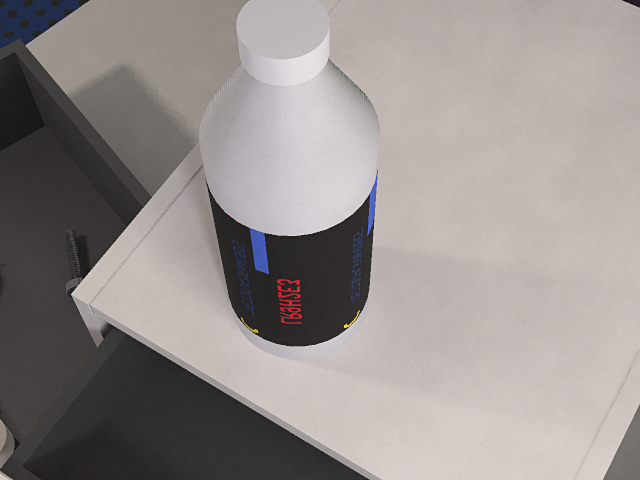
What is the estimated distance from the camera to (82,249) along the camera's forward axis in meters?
0.977

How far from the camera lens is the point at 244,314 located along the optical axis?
17.66 inches

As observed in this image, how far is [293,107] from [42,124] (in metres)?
0.775

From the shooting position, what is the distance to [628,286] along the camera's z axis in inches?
19.13

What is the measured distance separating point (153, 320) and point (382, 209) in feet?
0.421

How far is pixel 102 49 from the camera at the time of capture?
1110 mm

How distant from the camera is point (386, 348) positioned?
47.1 centimetres

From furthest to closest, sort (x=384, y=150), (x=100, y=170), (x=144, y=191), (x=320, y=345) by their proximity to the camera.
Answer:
(x=100, y=170) → (x=144, y=191) → (x=384, y=150) → (x=320, y=345)

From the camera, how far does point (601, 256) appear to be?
49.4 cm

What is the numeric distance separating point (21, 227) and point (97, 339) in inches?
19.74

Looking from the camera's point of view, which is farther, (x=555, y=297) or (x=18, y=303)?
(x=18, y=303)

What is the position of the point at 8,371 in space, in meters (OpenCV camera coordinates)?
(-0.286, 0.121, 0.912)

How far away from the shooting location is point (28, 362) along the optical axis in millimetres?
917

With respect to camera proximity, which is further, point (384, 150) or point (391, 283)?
point (384, 150)

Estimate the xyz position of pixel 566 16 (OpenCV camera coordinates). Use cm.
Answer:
(14.2, -12.9, 57.5)

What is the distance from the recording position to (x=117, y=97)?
1.076 meters

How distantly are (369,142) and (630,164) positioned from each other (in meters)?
0.217

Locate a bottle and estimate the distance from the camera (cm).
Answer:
(292, 183), 34.8 cm
